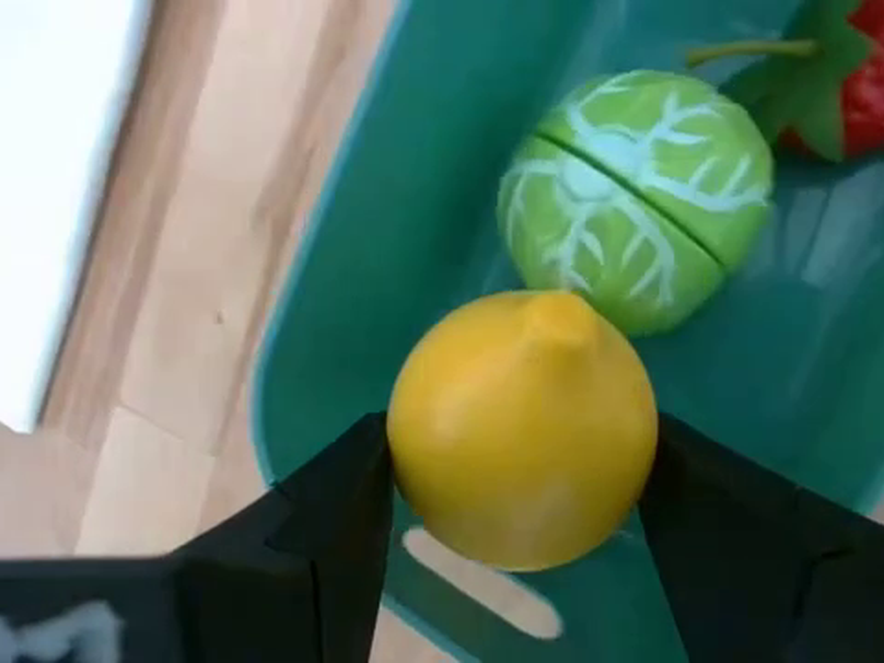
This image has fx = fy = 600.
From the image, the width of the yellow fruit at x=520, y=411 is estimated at 4 cm.
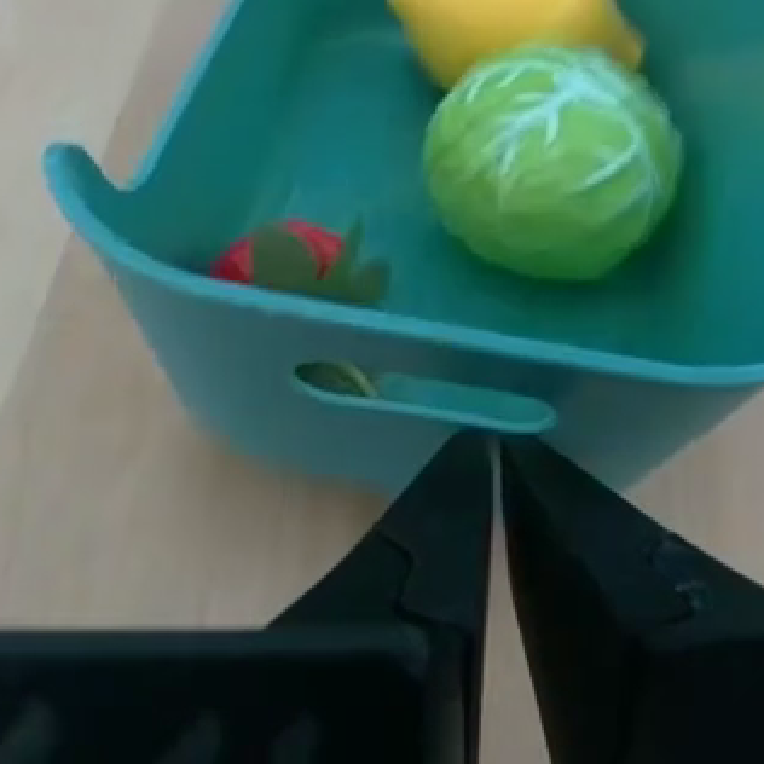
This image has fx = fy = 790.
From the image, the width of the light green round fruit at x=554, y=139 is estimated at 5 cm.
